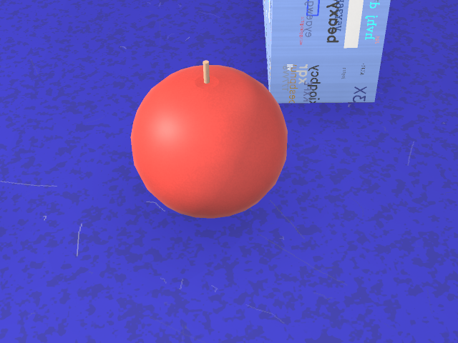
As far as I can tell, point <288, 186> is 13.3 in from the camera.
From point <378, 16> to point <321, 70> it is 1.7 in.
Point <321, 70> has a depth from the camera of 14.7 in.
In terms of distance to the camera, between point <171, 59> and point <272, 132> the larger belongs to point <171, 59>.
Seen from the camera, point <211, 189> lies at a depth of 11.2 in.
